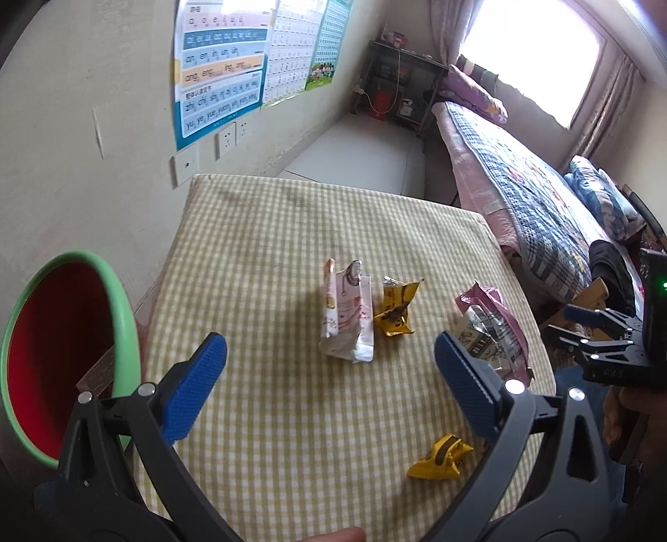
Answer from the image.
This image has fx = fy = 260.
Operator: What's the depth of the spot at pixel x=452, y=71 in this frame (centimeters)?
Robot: about 146.3 cm
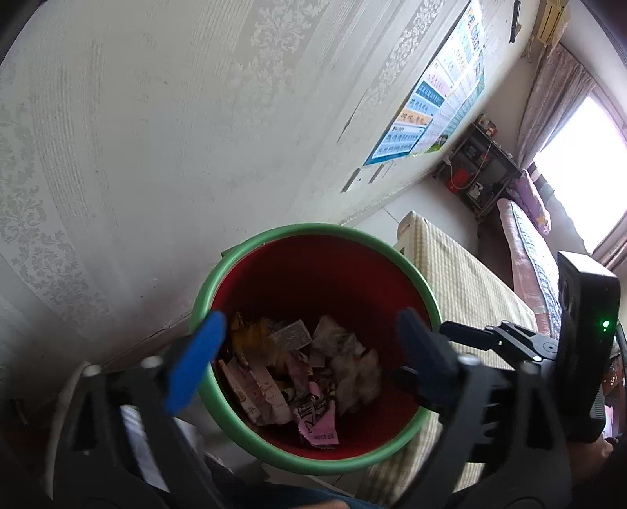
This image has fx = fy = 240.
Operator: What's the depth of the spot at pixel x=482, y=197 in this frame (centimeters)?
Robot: about 201.7 cm
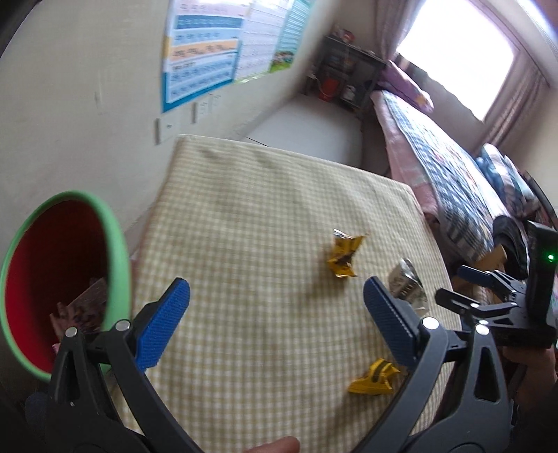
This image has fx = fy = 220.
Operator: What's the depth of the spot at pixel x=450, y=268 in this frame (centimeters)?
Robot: about 52.4 cm
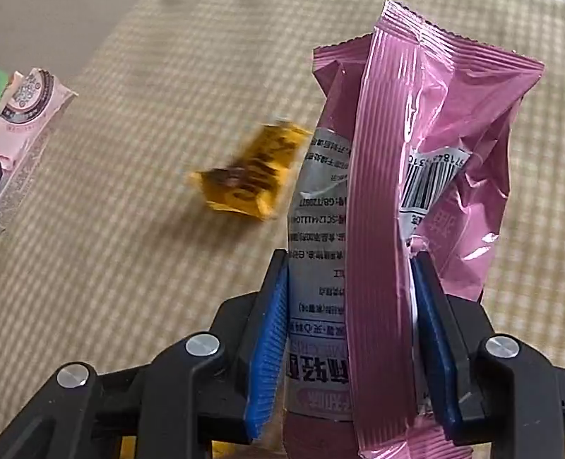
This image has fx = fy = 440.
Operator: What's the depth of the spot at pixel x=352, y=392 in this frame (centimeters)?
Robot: about 9.8 cm
